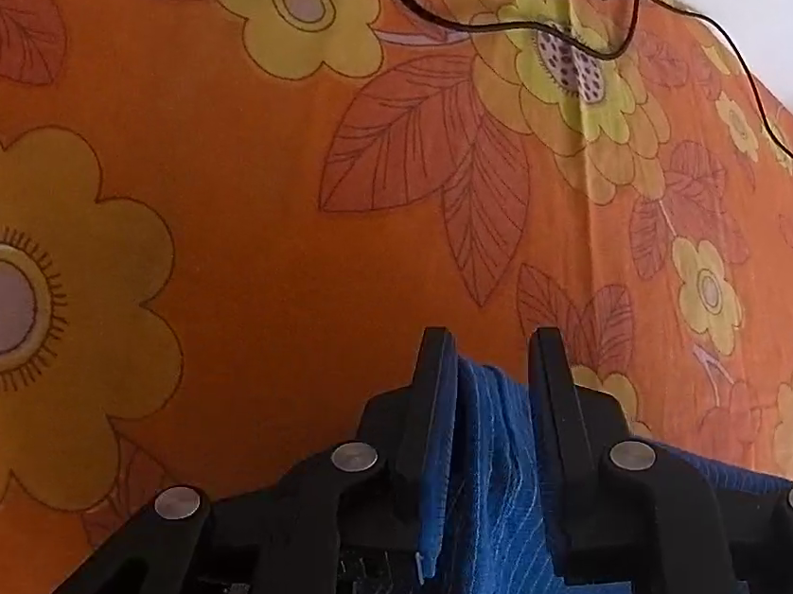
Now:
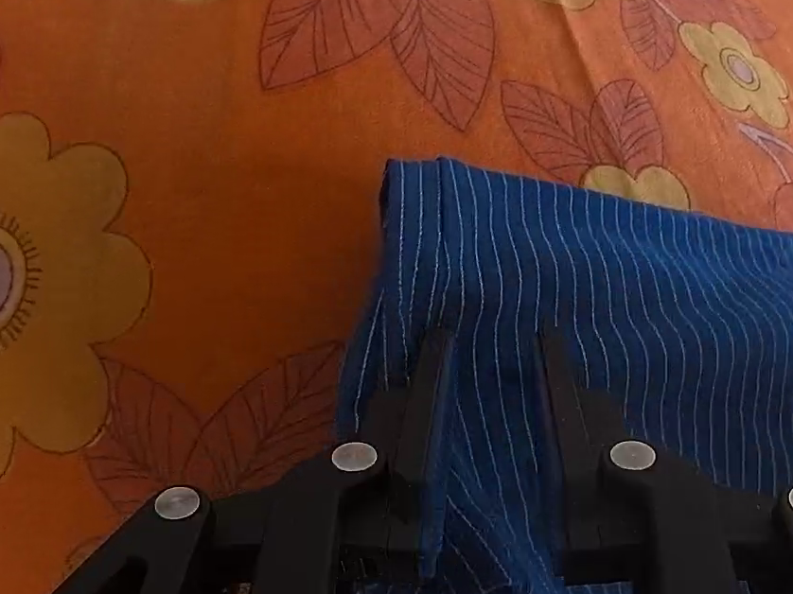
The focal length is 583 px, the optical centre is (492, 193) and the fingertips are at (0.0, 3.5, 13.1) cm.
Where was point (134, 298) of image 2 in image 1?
[160, 386]
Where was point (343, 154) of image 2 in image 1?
[377, 302]
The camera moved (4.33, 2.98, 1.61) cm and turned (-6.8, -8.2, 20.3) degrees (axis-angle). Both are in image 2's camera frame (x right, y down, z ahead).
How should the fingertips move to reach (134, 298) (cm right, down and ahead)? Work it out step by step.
Same point in image 1: (160, 386)
Lens distortion: too large to triangulate
Depth by eye ~ 12.4 cm
Right of the camera ~ -8.9 cm
Down from the camera ~ 2.6 cm
Offset = (right, down, depth) - fingertips = (-8.9, 2.6, 12.4) - (0.0, 3.5, 13.1) = (-8.9, -0.9, -0.7) cm
If I closed now, would that point be between the fingertips? no
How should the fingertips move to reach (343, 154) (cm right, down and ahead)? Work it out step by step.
Same point in image 1: (377, 302)
Lens distortion: small
Without the rotation = (377, 302) rotated by (6.8, 8.2, -20.3) degrees = (493, 249)
Parallax in x = 493 - 343 = 150 px
Pixels from centre = 493 - 492 = 1 px
Depth = (focal length * move right - pixels from centre * move ahead) / parallax = (583 * 4.33 - 1 * 1.61) / 150 = (2524.39 - 1.61) / 150 = 2522.78 / 150 = 16.8 cm
Right of the camera = (x - centre x) * depth / focal length = (343 - 492) * 16.8 / 583 = -4.3 cm
Down from the camera = (y - centre y) * depth / focal length = (154 - 193) * 16.8 / 583 = -1.1 cm
Offset = (right, down, depth) - fingertips = (-4.3, -1.1, 16.8) - (0.0, 3.5, 13.1) = (-4.3, -4.6, 3.7) cm
If I closed now, would that point be between the fingertips? no
